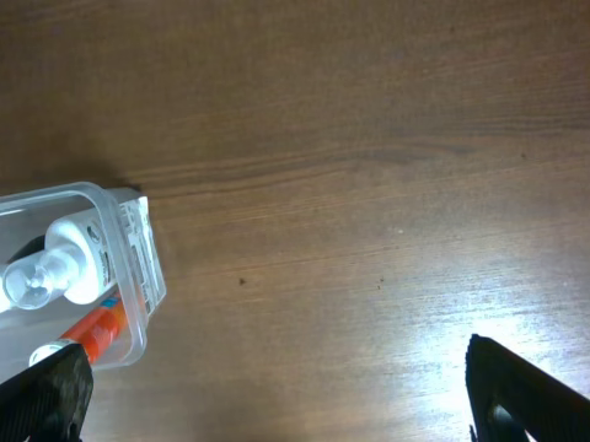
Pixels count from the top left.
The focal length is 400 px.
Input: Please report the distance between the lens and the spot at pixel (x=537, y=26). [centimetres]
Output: 33.7cm
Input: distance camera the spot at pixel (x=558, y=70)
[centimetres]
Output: 34.2cm
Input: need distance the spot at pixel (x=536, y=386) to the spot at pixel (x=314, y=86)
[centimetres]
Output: 30.2cm
